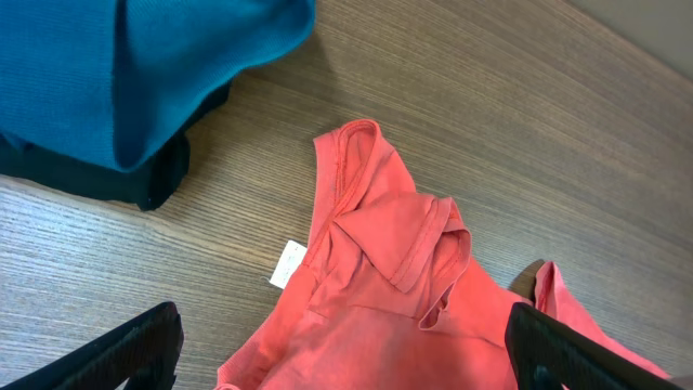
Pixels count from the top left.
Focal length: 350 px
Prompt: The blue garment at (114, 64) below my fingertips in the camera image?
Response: no

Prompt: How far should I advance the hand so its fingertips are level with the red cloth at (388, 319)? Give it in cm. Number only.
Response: 10.8

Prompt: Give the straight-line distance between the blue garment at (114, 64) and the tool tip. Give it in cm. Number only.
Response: 14.1

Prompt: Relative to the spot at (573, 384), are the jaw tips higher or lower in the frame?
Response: higher

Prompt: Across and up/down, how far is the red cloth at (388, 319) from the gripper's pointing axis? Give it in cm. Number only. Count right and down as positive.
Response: [2.9, 11.0]

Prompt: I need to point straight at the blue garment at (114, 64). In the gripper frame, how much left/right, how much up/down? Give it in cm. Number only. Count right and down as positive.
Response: [-9.7, -5.8]

